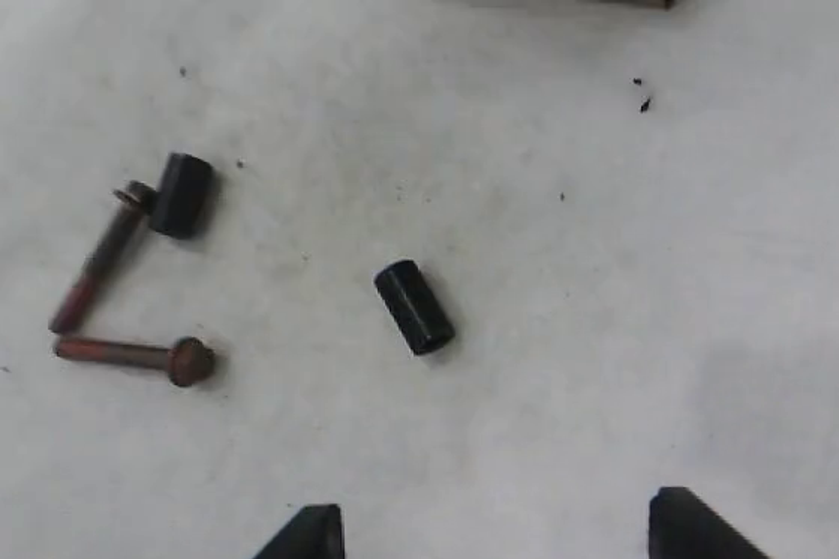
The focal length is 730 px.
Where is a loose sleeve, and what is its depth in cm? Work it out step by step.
Location: (415, 309)
Endpoints: (390, 264), (439, 350)
Span in the image = √((439 - 390)² + (350 - 264)²) = 99 px
Physical span ≈ 3.5 cm
Distance from the camera = focal length · physical span / span in the image = 730 · 3.5 / 99 = 25.8 cm
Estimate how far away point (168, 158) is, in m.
0.282
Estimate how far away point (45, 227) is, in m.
0.302
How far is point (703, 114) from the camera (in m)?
0.255
